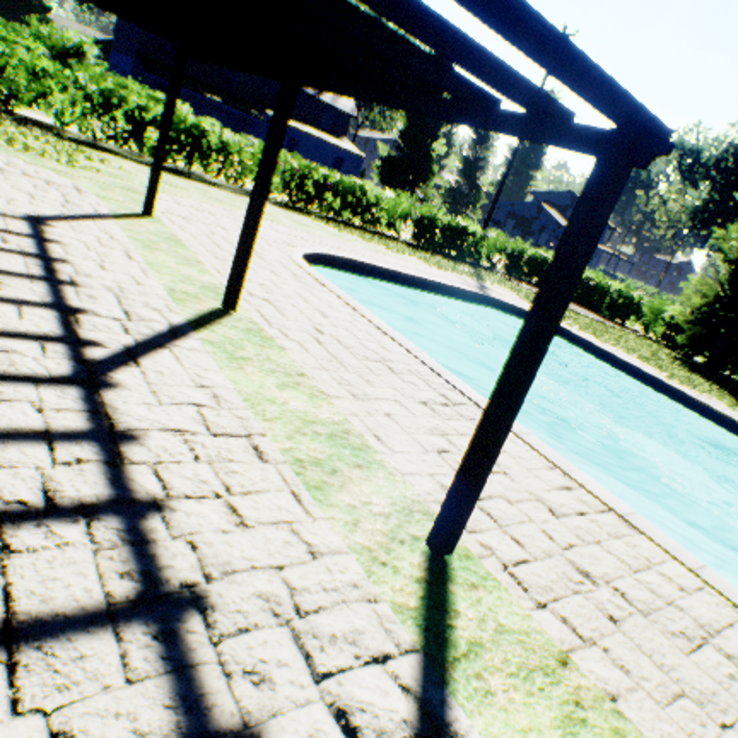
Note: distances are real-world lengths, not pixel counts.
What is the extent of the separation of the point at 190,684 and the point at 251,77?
58.7 m

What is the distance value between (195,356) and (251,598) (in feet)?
10.7

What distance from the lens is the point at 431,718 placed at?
267 cm

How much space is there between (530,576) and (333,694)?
1958 millimetres

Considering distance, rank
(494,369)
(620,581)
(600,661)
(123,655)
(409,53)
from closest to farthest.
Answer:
(123,655) < (600,661) < (409,53) < (620,581) < (494,369)

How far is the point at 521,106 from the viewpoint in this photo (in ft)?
11.6

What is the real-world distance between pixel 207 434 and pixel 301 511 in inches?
42.6

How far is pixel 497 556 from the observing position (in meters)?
4.14

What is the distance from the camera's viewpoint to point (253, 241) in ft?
23.8

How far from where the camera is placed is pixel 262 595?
311 cm

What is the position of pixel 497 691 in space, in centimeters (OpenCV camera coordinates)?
(73, 179, 294)

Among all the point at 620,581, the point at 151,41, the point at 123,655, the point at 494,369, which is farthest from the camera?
the point at 151,41

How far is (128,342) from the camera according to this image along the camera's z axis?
5608mm

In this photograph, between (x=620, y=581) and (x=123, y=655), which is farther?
(x=620, y=581)

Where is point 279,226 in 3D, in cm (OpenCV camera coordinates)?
(-242, -402, 1599)

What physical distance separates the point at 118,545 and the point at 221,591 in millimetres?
616

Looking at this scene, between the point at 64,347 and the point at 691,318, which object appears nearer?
the point at 64,347

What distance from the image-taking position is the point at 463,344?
1875 cm

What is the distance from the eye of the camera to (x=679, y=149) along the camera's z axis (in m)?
37.0

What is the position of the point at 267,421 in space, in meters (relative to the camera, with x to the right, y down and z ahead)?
(-0.87, 0.47, 5.03)

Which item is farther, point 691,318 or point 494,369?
point 691,318

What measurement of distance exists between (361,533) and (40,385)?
8.66 ft

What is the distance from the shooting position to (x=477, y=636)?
3287mm
